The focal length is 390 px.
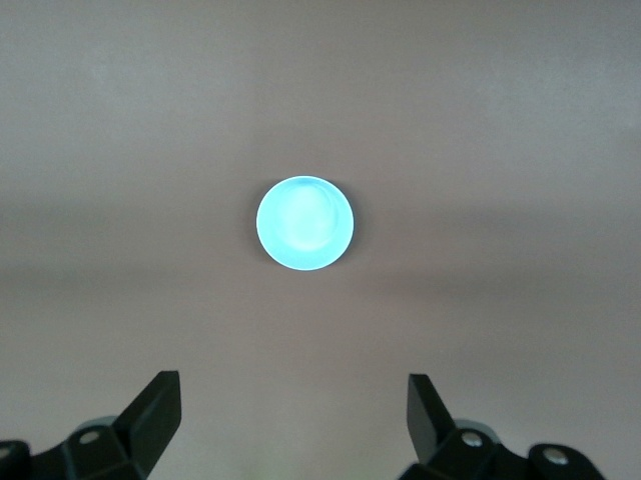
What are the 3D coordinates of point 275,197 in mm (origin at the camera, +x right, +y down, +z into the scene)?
(-60, -57, 498)

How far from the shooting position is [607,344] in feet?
1.889

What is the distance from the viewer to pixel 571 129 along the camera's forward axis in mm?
493

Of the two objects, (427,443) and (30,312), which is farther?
(30,312)

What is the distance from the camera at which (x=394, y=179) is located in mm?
510

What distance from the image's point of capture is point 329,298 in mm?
556

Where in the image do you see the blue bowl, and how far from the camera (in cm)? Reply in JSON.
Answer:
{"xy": [305, 223], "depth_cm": 52.2}

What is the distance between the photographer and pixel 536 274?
54.6cm

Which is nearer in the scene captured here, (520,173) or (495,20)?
(495,20)

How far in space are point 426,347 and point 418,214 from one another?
0.669 feet

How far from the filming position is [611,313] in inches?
22.14

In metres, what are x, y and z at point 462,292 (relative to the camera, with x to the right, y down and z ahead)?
(0.199, 0.073, 0.553)

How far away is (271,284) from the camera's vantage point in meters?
0.550

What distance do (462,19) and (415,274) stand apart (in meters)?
0.326

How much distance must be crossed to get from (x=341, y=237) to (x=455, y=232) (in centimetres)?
15.9

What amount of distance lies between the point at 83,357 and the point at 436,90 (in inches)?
24.79

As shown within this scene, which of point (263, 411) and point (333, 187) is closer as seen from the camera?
point (333, 187)

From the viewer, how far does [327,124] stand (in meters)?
0.491
